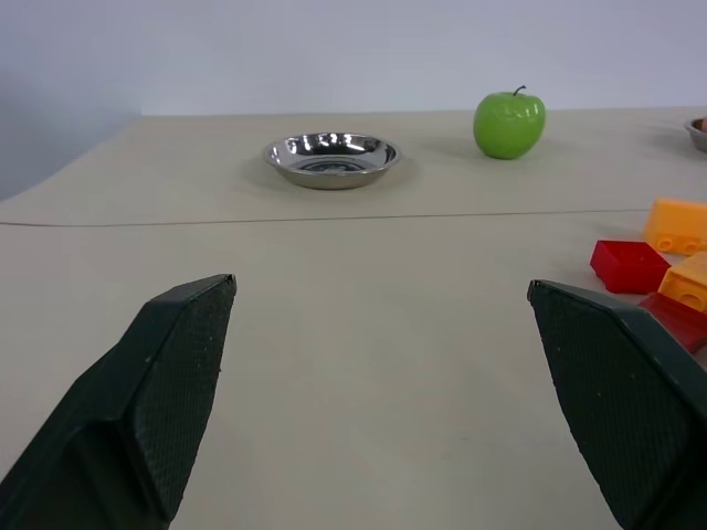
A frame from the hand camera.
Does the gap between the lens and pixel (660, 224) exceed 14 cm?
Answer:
yes
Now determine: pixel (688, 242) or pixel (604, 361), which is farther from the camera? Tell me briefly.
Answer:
For pixel (688, 242) versus pixel (604, 361), the deeper object is pixel (688, 242).
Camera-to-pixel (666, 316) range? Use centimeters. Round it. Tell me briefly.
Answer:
Pixel (666, 316) appears at a camera distance of 23 cm.
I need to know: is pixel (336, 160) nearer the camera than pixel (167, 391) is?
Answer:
no
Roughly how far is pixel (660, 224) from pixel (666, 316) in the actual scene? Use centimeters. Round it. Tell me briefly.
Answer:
The real-world distance between pixel (660, 224) and pixel (666, 316) is approximately 12 cm.
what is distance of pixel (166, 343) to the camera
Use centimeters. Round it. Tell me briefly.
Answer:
The distance from the camera to pixel (166, 343) is 7 cm.
